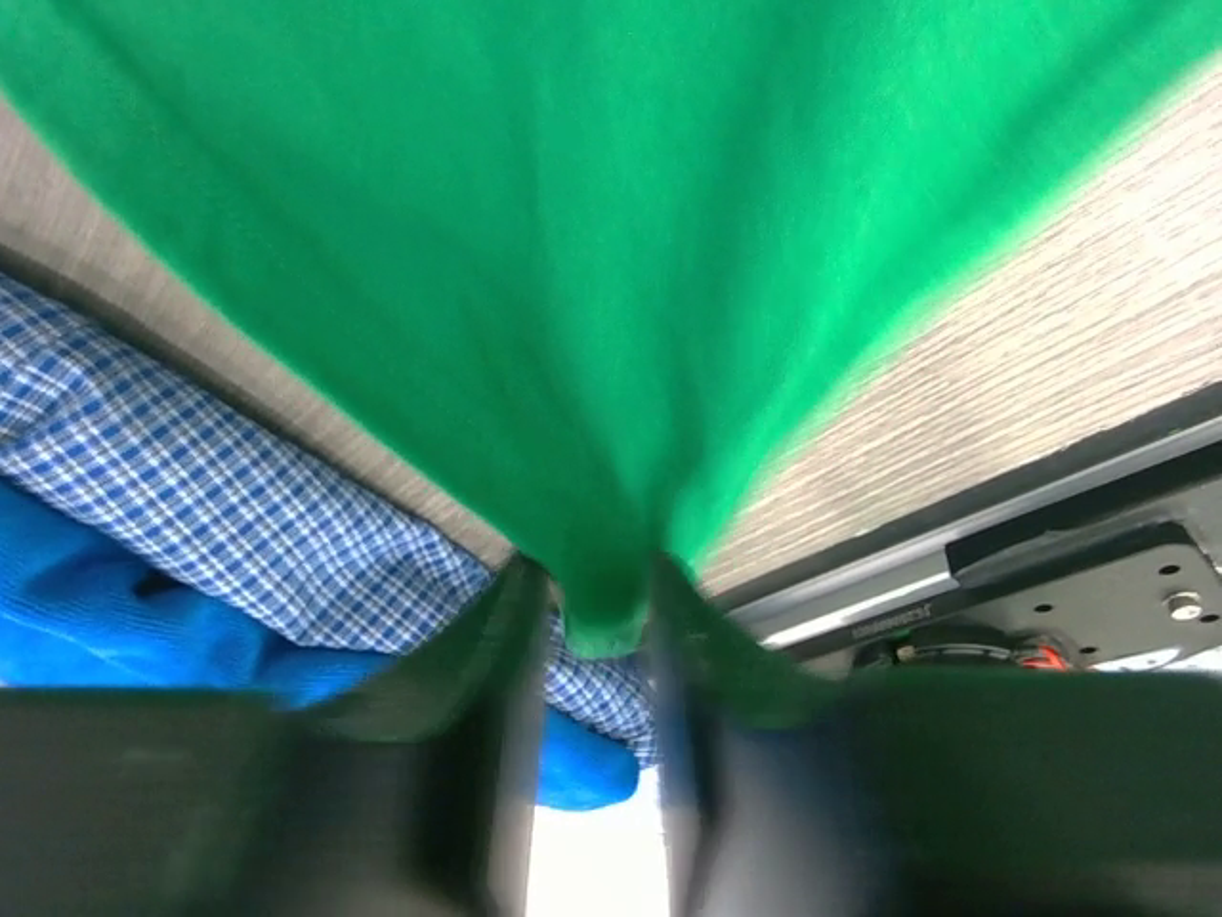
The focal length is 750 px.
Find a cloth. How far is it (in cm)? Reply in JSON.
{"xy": [107, 434], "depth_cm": 19.3}
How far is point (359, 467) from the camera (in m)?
0.251
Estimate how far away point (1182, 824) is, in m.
0.031
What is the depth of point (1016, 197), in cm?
15.9
